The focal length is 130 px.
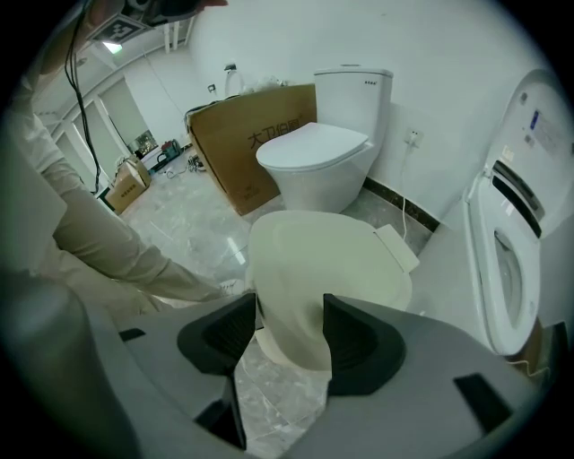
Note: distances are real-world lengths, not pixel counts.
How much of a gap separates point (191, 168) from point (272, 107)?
1.47 meters

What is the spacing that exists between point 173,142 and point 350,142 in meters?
3.36

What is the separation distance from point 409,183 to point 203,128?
1.04 m

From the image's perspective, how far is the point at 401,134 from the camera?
477mm

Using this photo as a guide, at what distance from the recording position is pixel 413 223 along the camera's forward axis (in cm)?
63.9

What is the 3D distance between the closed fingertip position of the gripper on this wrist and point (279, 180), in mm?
450

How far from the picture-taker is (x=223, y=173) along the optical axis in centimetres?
59.6

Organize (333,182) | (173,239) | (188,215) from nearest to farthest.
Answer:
(333,182) → (173,239) → (188,215)

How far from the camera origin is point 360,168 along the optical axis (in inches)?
20.08

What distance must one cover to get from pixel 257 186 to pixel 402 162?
0.82 m

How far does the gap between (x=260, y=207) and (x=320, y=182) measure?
497mm

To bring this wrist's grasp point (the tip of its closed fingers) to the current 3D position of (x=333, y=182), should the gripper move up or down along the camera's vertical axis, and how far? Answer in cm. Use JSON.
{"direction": "up", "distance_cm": 22.3}

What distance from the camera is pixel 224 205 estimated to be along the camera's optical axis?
0.91 m

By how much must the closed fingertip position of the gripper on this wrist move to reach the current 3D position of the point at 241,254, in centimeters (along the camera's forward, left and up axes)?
(56.0, 22.9, -7.4)

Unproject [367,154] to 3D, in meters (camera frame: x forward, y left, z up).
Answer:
(0.476, -0.330, 0.312)

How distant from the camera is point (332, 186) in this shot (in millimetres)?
483

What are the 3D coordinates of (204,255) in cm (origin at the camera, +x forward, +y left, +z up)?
(68.8, 46.8, -14.5)

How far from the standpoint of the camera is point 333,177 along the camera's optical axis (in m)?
0.44

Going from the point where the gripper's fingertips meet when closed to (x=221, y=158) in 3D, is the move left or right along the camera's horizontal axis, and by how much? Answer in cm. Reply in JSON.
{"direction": "left", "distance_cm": 29.8}

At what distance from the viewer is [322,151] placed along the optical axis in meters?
0.41

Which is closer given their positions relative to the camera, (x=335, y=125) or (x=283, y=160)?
(x=283, y=160)

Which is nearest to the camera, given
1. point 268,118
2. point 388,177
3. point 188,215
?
point 268,118

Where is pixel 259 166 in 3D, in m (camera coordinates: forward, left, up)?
(0.685, 0.153, 0.341)

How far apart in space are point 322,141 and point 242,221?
0.60 m

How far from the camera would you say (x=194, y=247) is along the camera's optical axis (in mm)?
727

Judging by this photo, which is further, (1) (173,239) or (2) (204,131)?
(1) (173,239)

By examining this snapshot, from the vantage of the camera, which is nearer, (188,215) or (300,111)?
(300,111)
